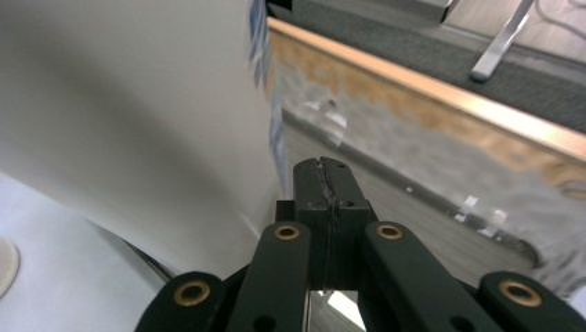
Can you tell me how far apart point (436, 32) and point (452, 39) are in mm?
80

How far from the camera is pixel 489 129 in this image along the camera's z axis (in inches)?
6.05

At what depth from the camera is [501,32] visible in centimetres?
126.4

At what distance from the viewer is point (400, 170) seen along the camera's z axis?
0.22 m

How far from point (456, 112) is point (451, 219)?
7.8 cm

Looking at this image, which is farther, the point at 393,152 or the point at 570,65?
the point at 570,65

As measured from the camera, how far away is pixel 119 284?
0.19m

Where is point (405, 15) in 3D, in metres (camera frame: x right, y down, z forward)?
(0.545, -0.721, 1.427)

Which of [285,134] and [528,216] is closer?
[528,216]

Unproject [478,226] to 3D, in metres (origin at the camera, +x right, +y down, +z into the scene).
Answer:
(0.123, 0.039, 0.196)

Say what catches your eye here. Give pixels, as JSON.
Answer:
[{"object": "white bottle", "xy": [138, 104]}]

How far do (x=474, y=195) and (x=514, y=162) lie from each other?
39 mm

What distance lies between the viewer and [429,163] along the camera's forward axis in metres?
0.20

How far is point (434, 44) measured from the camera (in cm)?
129.9

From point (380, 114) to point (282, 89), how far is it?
89 mm

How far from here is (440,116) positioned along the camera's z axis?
167 mm

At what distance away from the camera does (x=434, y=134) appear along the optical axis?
0.18 metres
